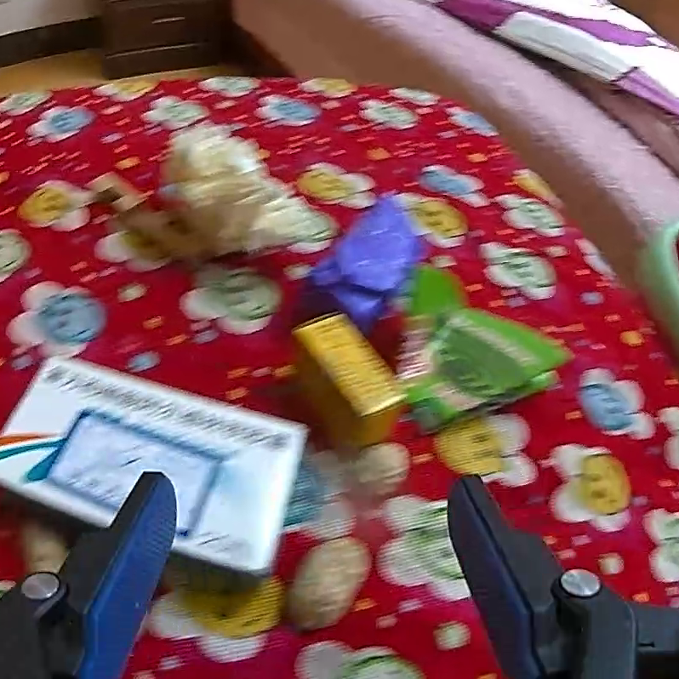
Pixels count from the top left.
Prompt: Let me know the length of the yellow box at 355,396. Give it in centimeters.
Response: 4.5 cm

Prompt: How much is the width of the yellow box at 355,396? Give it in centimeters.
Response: 2.9 cm

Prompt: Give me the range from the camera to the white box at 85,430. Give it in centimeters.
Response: 14.3 cm

